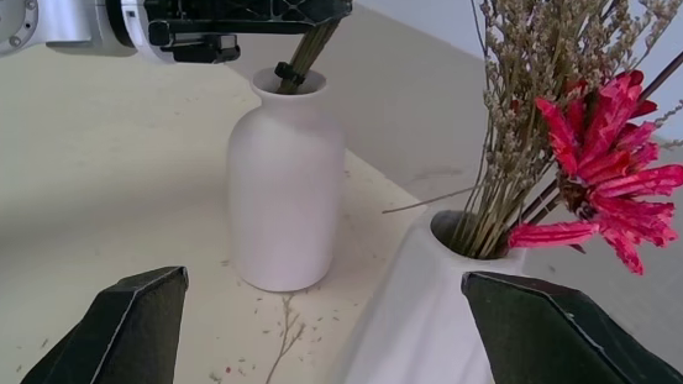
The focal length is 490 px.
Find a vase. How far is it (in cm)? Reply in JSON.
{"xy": [285, 154], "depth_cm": 28.3}
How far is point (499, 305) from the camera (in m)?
0.091
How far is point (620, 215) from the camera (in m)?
0.136
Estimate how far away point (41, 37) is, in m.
0.271
